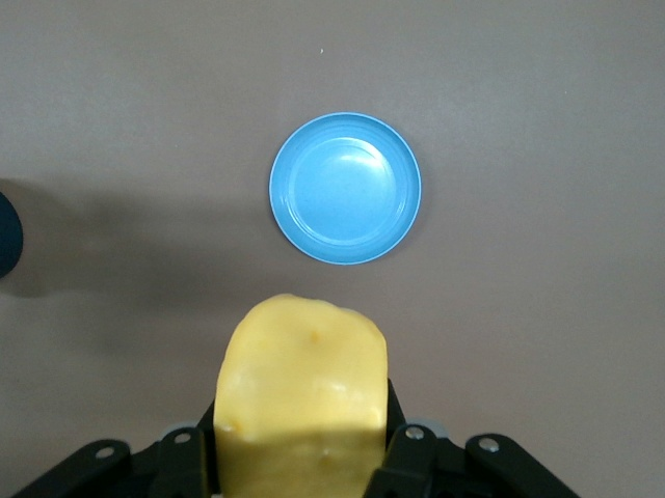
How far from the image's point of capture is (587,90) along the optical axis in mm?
504

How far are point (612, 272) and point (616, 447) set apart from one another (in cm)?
28.3

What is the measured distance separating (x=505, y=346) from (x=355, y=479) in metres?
0.527

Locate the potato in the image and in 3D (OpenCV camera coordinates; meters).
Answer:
(301, 394), at (-0.010, 0.043, 0.119)

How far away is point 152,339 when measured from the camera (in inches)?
23.85

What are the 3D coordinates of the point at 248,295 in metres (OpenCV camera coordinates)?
(-0.125, 0.065, 0.583)

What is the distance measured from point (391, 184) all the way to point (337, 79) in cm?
15.2

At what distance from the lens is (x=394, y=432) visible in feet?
0.394

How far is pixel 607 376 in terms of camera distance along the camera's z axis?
0.586 m

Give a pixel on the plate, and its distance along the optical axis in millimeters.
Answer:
[345,187], 538 millimeters

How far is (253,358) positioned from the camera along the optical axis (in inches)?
4.84

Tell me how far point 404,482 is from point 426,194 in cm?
48.5

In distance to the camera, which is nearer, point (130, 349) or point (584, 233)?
point (584, 233)

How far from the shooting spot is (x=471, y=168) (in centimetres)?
53.1

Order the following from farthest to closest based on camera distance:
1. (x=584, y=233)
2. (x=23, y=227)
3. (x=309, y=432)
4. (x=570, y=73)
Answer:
1. (x=23, y=227)
2. (x=584, y=233)
3. (x=570, y=73)
4. (x=309, y=432)

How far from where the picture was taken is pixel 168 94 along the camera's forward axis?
528 mm

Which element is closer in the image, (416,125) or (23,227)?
(416,125)

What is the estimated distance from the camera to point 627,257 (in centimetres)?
54.7

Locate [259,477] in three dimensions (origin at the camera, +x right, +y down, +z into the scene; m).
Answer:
(-0.022, 0.067, 0.117)
